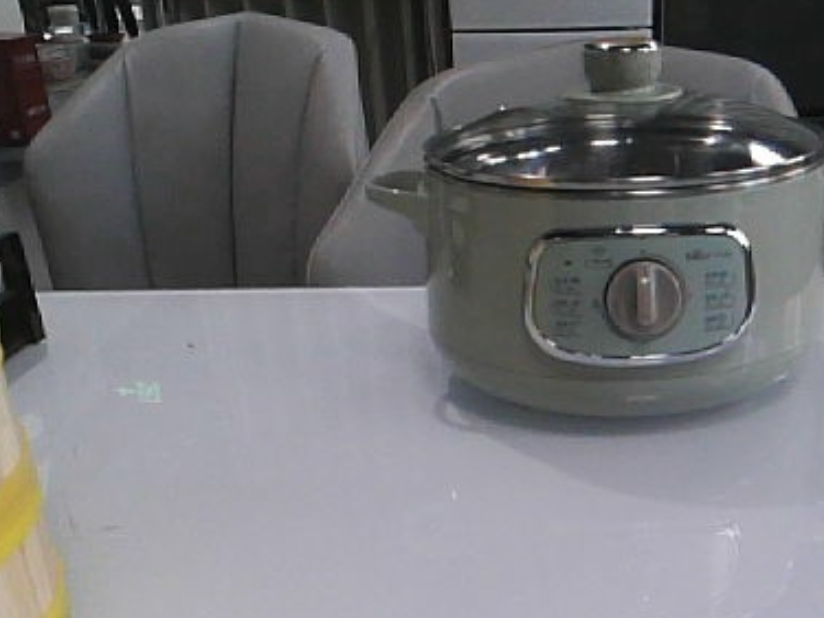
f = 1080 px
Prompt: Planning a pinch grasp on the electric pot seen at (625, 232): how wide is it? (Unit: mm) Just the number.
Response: 256

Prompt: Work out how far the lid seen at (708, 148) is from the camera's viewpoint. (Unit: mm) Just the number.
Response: 593

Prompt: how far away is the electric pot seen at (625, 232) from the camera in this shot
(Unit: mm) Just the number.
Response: 548

